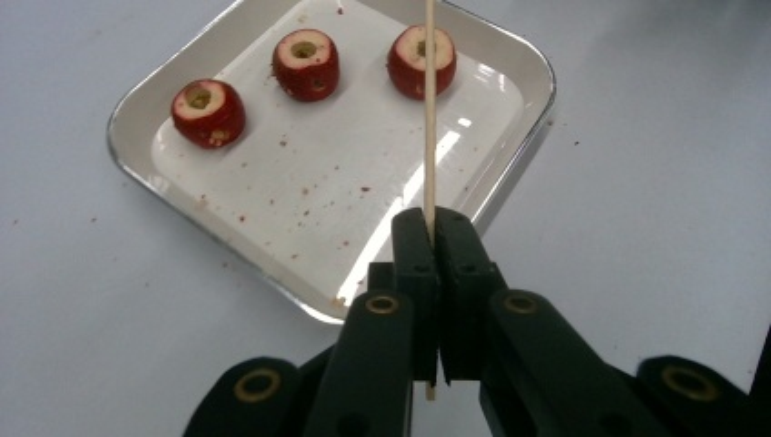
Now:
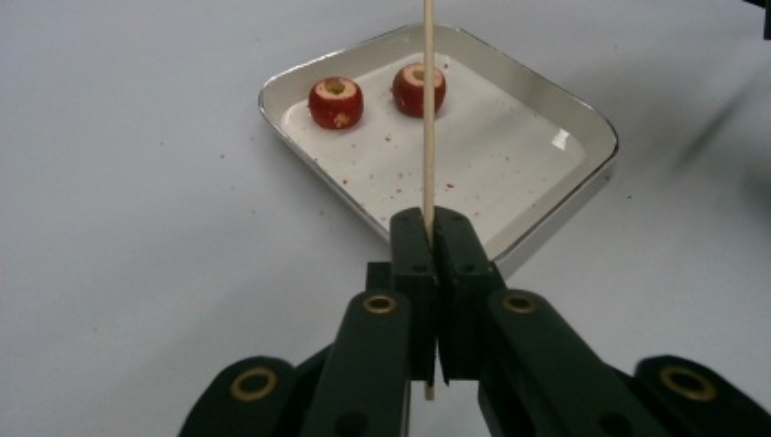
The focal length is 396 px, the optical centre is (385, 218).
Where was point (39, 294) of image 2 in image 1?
out of view
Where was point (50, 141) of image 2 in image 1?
out of view
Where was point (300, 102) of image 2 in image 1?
[166, 122]
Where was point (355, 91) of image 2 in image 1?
[224, 98]
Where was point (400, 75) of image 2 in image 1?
[277, 56]
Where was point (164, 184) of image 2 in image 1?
[32, 278]
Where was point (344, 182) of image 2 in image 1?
[241, 220]
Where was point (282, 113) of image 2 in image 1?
[148, 145]
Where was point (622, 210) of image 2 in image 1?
[568, 163]
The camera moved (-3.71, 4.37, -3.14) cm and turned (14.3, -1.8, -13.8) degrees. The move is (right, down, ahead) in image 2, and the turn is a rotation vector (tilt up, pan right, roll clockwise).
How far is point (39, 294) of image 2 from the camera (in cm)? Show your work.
In image 1: out of view, so can't triangulate
Depth ≈ 14.7 cm
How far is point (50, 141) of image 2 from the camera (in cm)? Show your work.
In image 1: out of view, so can't triangulate
Depth ≈ 19.3 cm
